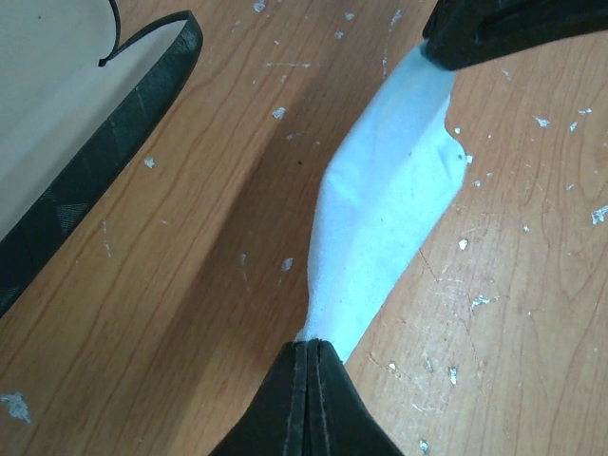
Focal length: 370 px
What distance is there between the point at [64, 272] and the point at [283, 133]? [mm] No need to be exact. approximately 105 mm
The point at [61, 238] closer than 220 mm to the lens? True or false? true
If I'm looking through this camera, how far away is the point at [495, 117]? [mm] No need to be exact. approximately 182 mm
